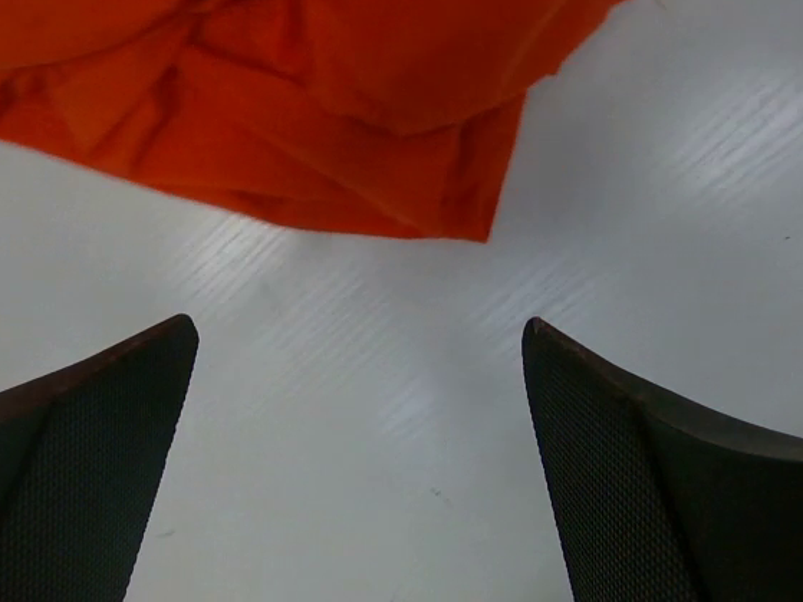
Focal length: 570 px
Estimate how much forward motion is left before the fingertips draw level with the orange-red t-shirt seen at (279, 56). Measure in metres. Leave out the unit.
0.128
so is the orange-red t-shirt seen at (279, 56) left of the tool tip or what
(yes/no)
yes
